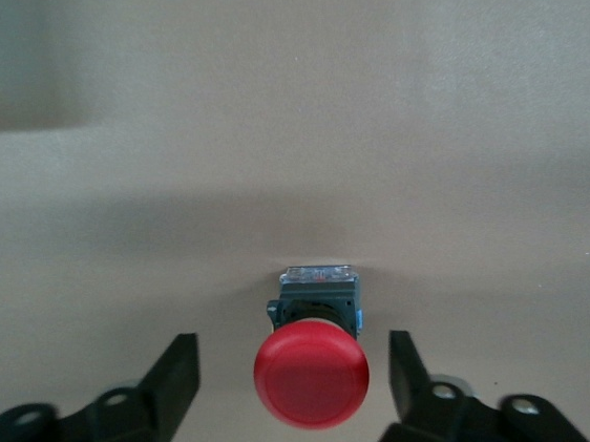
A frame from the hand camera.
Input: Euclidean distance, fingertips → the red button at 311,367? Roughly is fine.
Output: 3 centimeters away.
